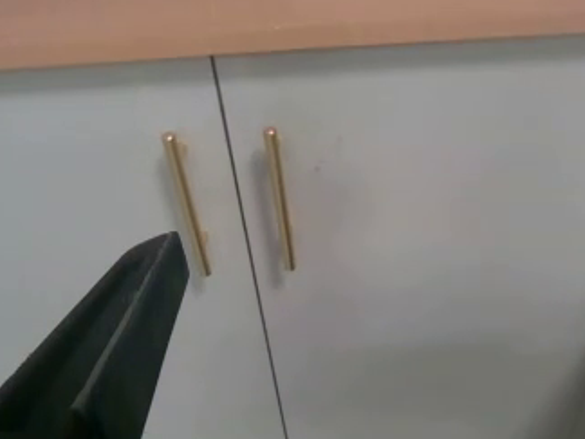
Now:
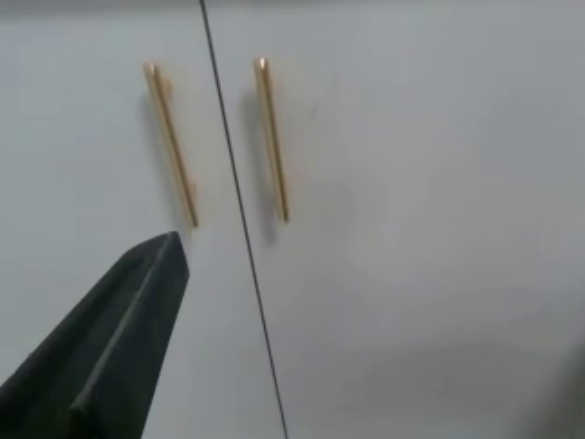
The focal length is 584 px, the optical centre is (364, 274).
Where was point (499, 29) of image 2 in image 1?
[490, 98]
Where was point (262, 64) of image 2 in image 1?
[272, 133]
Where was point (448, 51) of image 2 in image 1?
[443, 117]
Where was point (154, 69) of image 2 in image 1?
[171, 138]
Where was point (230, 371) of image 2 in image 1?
[238, 400]
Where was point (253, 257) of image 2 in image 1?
[261, 298]
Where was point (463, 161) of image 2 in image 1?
[457, 212]
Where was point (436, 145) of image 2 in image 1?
[432, 199]
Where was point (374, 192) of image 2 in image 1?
[374, 240]
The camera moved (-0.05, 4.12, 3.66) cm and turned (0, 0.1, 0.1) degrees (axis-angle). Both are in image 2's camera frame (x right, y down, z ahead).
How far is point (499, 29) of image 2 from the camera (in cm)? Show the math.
Same point in image 1: (490, 98)
Lens distortion: small
Corrected for the turn = (490, 98) rotated by (0, -0.1, -0.1) degrees = (489, 98)
Parallax in y = 98 - 29 = 69 px
Pixels from centre = 98 - 274 = -176 px
Depth = (focal length * move down - pixels from centre * move ahead) / parallax = (584 * 4.12 - (-176) * 3.66) / 69 = (2406.08 - (-644.16)) / 69 = 3050.24 / 69 = 44.2 cm
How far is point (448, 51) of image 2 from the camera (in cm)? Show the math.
Same point in image 1: (443, 117)
Lens distortion: small
Corrected for the turn = (443, 117) rotated by (0, -0.1, -0.1) degrees = (442, 117)
Parallax in y = 117 - 51 = 66 px
Pixels from centre = 117 - 274 = -157 px
Depth = (focal length * move down - pixels from centre * move ahead) / parallax = (584 * 4.12 - (-157) * 3.66) / 66 = (2406.08 - (-574.62)) / 66 = 2980.7 / 66 = 45.2 cm
